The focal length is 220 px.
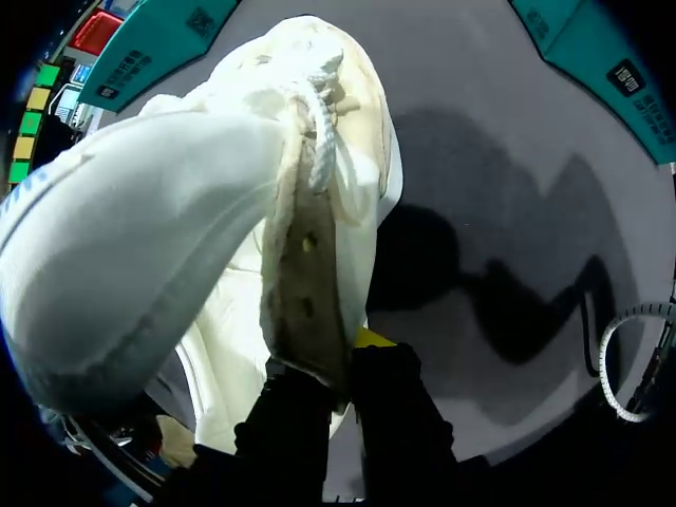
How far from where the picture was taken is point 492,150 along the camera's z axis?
0.123 metres

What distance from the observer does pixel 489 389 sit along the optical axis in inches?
5.09

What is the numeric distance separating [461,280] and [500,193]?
67 mm

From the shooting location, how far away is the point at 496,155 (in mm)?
123

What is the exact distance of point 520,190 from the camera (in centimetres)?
12.0

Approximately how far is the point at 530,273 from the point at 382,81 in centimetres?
18.1

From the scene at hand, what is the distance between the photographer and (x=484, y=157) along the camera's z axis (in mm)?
125

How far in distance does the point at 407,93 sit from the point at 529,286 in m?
0.170

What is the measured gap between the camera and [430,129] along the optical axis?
5.21 inches

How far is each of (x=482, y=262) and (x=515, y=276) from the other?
0.107 ft

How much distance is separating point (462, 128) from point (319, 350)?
0.524 ft

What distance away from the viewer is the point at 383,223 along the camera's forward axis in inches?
5.64

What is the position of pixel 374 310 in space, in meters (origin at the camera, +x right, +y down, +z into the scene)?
(0.022, 0.046, 0.148)

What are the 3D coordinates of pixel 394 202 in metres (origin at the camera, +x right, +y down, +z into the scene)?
(0.033, -0.026, 0.139)

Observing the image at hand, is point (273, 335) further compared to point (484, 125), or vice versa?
point (484, 125)

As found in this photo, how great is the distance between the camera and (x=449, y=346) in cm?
13.7

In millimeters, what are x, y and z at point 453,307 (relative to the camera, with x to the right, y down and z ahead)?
(76, 45, 136)

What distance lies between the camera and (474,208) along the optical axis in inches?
5.10

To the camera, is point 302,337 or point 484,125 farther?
point 484,125

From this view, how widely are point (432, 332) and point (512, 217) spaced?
3.92 inches

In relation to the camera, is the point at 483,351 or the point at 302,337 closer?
the point at 302,337
